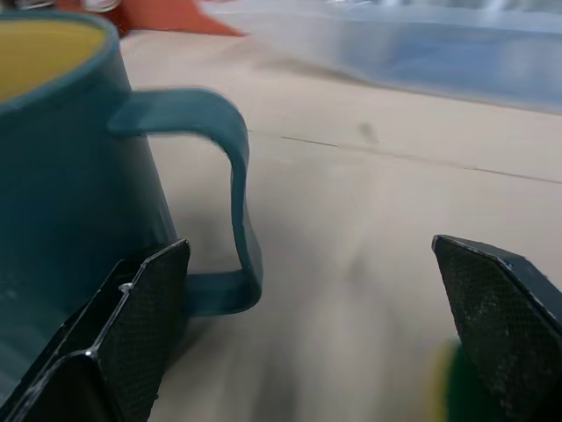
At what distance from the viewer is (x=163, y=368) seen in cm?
7.7

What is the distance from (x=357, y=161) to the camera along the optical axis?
19.8cm

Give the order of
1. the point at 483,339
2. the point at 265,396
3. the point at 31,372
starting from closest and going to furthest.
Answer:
the point at 31,372
the point at 483,339
the point at 265,396

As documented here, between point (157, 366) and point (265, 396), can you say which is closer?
point (157, 366)

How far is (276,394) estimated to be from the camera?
0.105m

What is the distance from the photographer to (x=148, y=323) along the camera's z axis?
0.070m

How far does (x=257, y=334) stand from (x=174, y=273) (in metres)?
0.047

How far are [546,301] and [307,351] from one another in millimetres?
72

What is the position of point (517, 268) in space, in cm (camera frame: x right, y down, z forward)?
(4.9, 1.2, 6.9)

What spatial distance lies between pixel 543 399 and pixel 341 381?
0.057 metres

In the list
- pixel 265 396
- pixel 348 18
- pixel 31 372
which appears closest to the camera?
pixel 31 372

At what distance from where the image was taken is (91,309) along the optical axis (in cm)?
6.2

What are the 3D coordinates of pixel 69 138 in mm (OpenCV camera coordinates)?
(-41, -14, 68)

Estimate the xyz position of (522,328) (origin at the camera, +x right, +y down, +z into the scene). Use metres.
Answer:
(0.046, 0.022, 0.064)

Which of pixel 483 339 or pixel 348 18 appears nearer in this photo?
pixel 483 339

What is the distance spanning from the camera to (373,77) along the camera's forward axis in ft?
0.907

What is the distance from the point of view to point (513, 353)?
0.217ft

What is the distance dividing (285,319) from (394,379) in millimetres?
39

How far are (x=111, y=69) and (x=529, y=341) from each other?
9.5 cm

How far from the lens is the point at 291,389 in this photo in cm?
10.6

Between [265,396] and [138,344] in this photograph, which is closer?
[138,344]

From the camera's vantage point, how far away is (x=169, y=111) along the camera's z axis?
2.93 inches

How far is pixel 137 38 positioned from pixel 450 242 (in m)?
0.399
